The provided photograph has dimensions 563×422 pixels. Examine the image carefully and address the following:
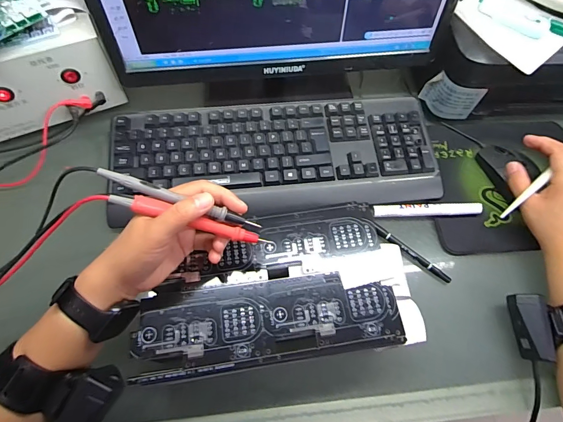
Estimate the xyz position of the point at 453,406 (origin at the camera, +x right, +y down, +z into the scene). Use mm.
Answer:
(184, 209, 368)

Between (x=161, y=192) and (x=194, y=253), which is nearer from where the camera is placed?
(x=161, y=192)

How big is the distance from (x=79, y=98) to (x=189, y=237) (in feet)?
0.97

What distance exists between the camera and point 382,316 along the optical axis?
0.33 meters

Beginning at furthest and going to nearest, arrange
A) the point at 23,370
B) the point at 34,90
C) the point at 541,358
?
the point at 34,90 → the point at 541,358 → the point at 23,370

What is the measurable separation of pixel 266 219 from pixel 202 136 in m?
0.17

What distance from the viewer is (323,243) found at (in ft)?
1.20

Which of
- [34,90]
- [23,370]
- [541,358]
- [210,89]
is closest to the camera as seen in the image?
[23,370]

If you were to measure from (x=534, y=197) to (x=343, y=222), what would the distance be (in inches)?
9.68

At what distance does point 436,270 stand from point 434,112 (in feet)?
0.83

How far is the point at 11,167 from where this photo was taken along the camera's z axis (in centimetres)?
46.3

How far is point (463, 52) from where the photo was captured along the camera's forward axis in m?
0.45

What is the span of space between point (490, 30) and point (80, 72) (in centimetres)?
53.5

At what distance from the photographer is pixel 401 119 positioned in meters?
0.49

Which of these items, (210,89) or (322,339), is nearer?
(322,339)

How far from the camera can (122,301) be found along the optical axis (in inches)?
12.15

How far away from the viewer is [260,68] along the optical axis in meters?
0.47

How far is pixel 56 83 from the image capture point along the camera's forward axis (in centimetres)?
44.9

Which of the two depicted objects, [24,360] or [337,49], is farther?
[337,49]

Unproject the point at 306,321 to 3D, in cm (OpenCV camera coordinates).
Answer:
(2.4, 10.5, 32.9)

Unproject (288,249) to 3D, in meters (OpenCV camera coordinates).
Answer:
(0.007, 0.041, 0.361)

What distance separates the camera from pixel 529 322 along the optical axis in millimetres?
373

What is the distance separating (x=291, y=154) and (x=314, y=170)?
3.8 centimetres
